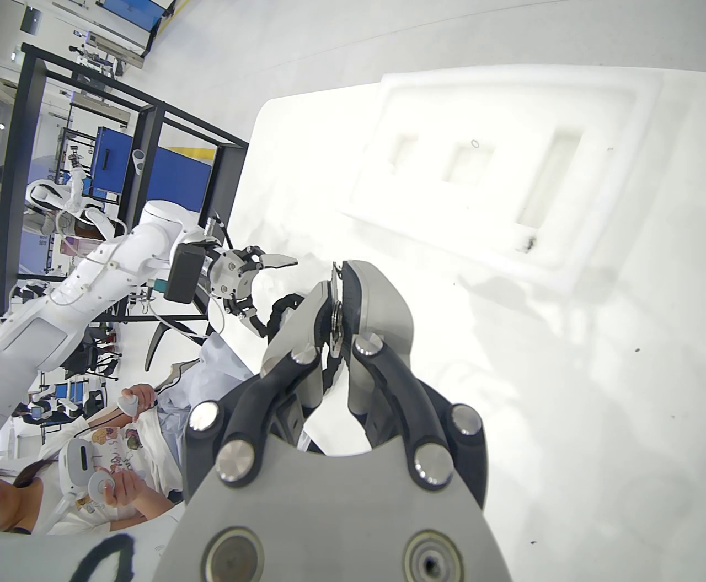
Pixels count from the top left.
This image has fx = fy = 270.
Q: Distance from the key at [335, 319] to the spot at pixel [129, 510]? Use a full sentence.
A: A straight line from the spot at pixel [129, 510] to the key at [335, 319] would be 40.3 in long.
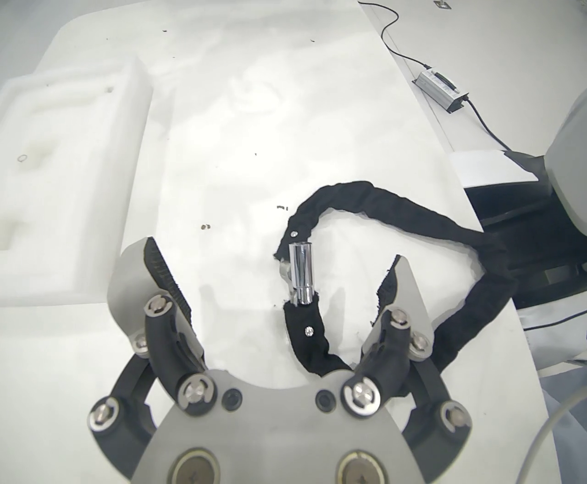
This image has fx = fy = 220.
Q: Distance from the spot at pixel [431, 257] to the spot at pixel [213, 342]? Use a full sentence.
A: A straight line from the spot at pixel [213, 342] to the spot at pixel [431, 257] would be 8.7 in long.
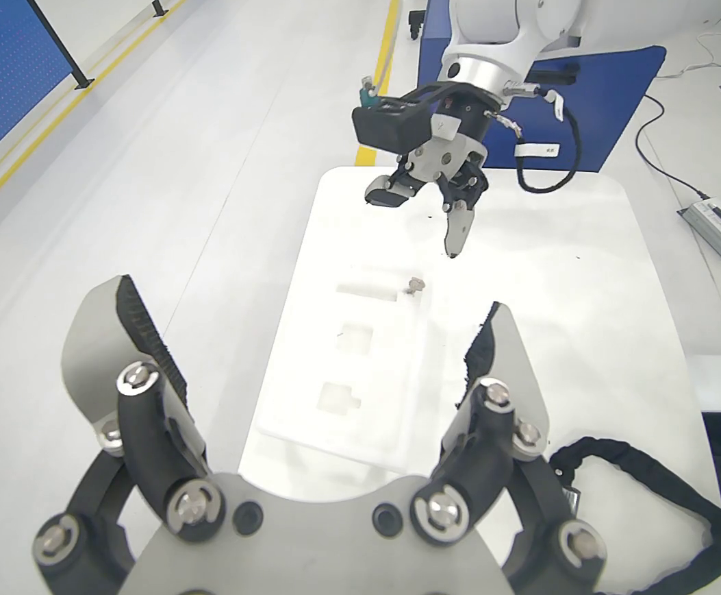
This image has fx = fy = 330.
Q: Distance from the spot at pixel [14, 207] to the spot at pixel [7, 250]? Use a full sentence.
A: A straight line from the spot at pixel [7, 250] to the spot at pixel [14, 207] would be 15.6 in long.
